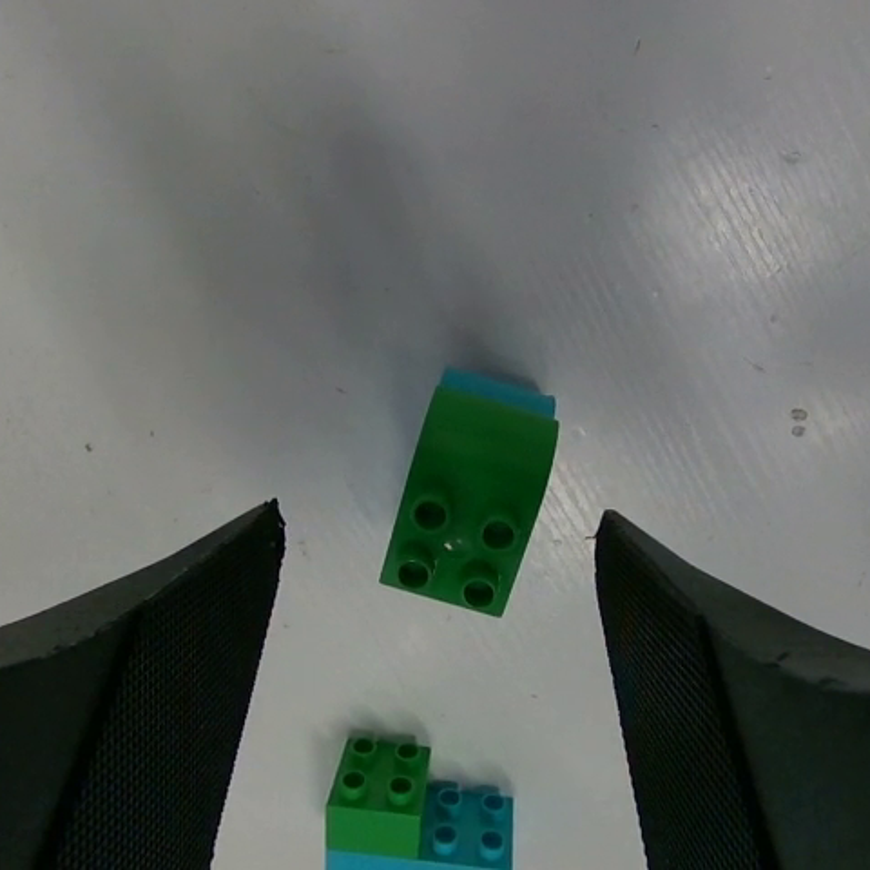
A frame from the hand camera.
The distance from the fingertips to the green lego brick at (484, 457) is 0.024 meters.
